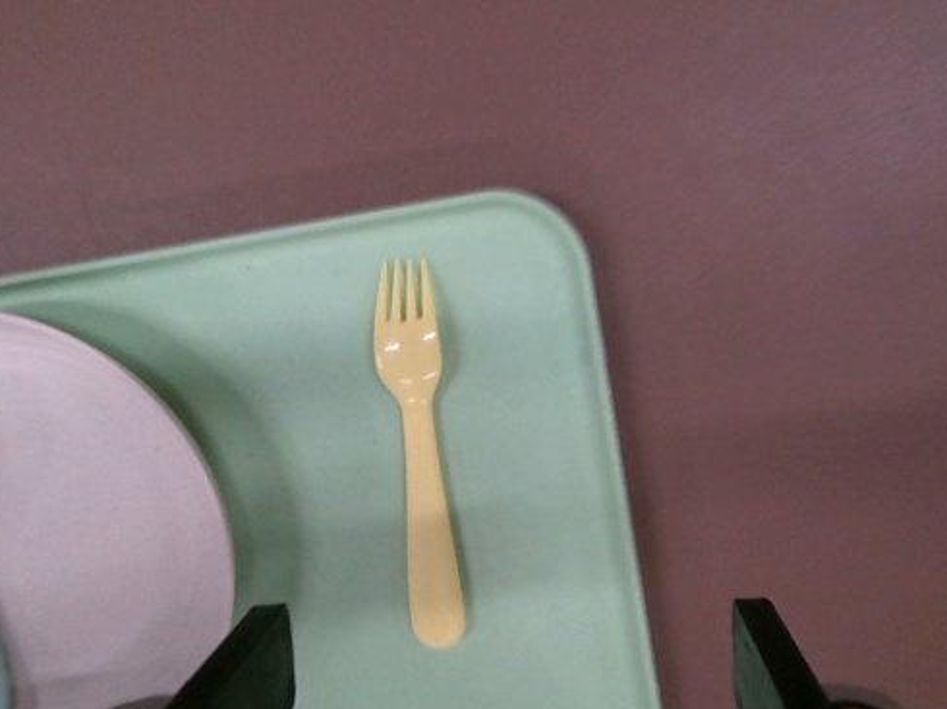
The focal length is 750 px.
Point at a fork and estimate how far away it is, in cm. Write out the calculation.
Pixel: (424, 454)
Edges: (397, 259), (440, 647)
Apparent size = √((440 − 397)² + (647 − 259)²) = 390 px
Actual size ≈ 15.5 cm
Depth = focal length × actual size / apparent size = 750 × 15.5 / 390 = 29.8 cm
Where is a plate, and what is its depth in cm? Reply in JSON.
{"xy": [78, 512], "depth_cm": 29.0}
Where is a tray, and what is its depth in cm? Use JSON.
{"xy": [540, 454], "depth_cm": 28.8}
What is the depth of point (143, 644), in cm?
29.7
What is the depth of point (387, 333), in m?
0.281
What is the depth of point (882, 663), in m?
0.302
